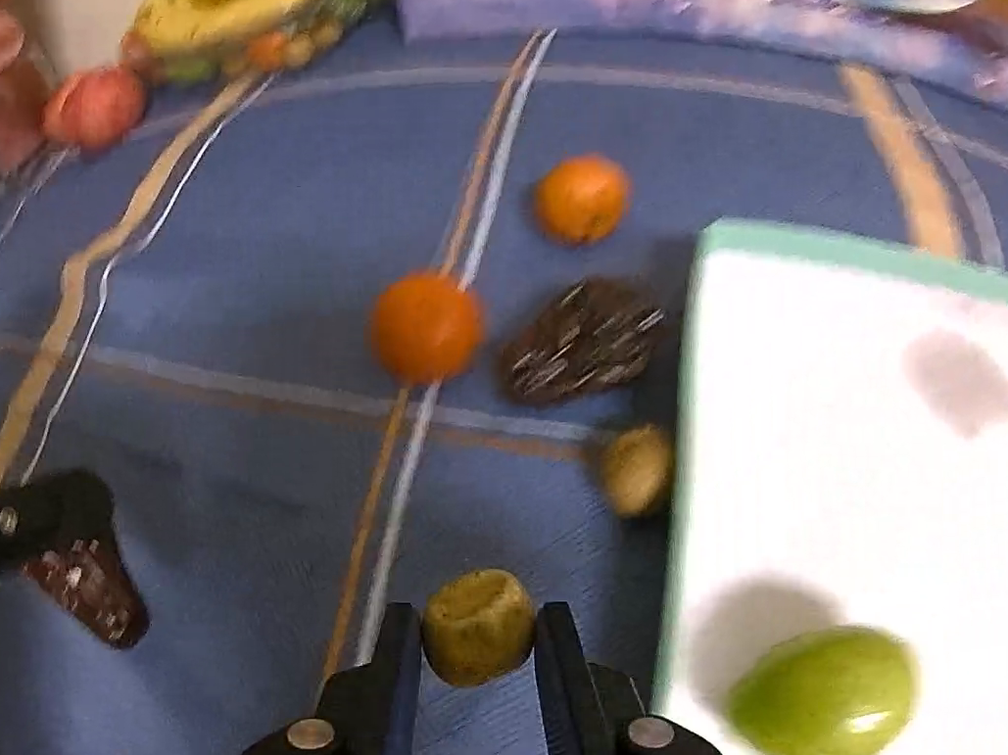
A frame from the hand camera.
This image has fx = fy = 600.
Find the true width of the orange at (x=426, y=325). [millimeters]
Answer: approximately 38 mm
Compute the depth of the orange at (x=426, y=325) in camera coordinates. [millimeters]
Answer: approximately 190 mm
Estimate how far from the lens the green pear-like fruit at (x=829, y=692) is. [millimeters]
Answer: approximately 113 mm
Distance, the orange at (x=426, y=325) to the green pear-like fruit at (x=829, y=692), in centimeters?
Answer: approximately 15.7 cm
